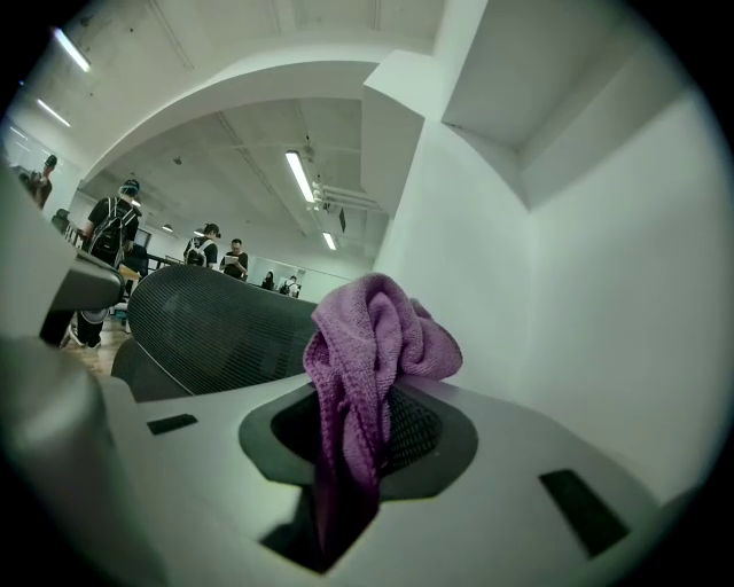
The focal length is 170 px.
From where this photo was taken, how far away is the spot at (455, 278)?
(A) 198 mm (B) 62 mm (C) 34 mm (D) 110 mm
A
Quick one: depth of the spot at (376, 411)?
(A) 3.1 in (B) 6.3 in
A
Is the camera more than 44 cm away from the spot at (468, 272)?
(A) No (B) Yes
A
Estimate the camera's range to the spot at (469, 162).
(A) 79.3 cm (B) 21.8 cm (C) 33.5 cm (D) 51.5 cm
B
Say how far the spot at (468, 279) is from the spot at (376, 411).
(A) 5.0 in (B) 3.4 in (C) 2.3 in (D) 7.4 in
D
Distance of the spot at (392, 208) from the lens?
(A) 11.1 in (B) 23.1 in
B
